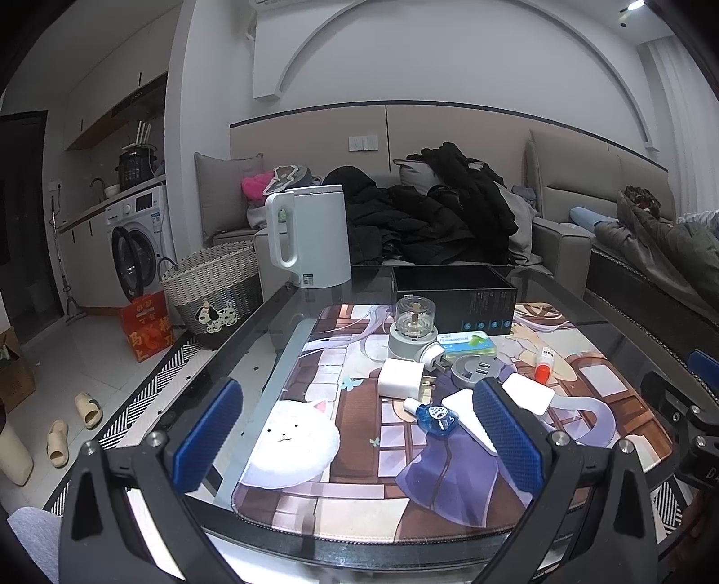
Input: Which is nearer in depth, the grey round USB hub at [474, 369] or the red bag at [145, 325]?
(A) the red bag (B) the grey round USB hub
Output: (B) the grey round USB hub
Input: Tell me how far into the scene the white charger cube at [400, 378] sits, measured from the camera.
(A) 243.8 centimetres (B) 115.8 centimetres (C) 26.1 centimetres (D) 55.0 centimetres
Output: (C) 26.1 centimetres
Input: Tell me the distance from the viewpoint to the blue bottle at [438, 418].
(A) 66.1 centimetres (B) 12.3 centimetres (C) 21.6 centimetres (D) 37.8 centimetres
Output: (C) 21.6 centimetres
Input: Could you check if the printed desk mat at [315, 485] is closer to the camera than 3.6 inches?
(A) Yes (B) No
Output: (B) No
